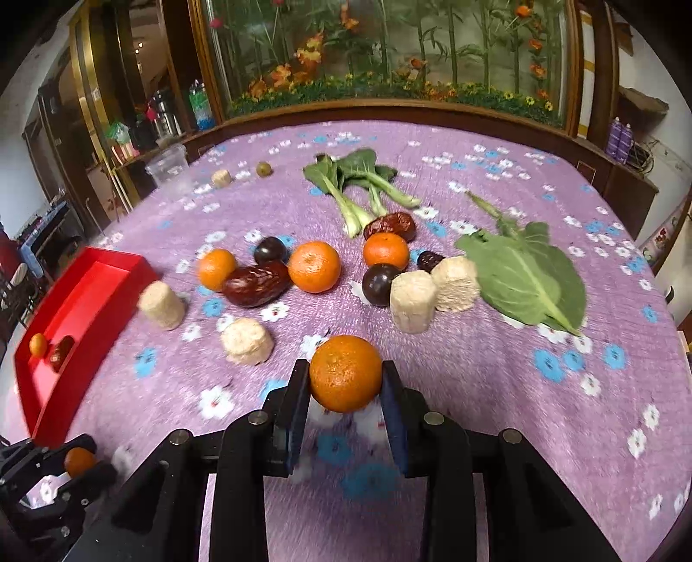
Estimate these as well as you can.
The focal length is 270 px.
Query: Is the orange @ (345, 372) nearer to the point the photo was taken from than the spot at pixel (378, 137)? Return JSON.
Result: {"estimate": true}
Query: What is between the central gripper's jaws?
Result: An orange
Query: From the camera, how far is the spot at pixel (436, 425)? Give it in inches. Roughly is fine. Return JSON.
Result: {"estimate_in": 3}
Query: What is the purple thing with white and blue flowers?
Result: A tablecloth
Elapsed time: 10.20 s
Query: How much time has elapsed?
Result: The elapsed time is 10.20 s.
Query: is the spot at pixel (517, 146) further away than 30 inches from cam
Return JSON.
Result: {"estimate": false}
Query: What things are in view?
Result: Oranges, red dates, leafy greens, pale chunks, dark round fruits, a red tray, grippers
